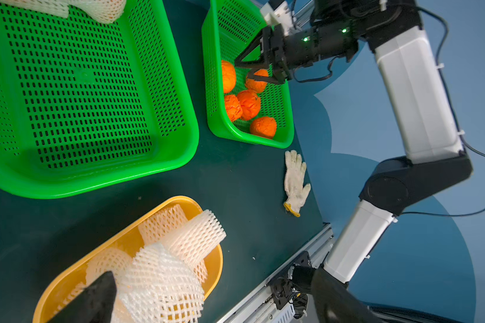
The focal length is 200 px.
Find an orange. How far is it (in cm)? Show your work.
Pixel: (263, 125)
Edge pixels: (251, 123), (276, 129)
Span in the image = √((276 − 251)² + (129 − 123)²) = 26 px
Actual span ≈ 6.7 cm
Distance from the camera = focal length × actual span / span in the image = 200 × 6.7 / 26 = 51.5 cm
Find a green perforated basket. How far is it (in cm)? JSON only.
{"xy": [75, 117], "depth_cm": 30.8}
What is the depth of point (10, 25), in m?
0.282
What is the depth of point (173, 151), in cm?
33.5
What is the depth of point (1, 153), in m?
0.208
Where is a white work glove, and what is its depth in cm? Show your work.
Pixel: (297, 191)
Edge pixels: (296, 216), (298, 154)
Span in the image = √((298 − 296)² + (216 − 154)²) = 62 px
Actual span ≈ 19.9 cm
Distance from the camera = focal length × actual span / span in the image = 200 × 19.9 / 62 = 64.2 cm
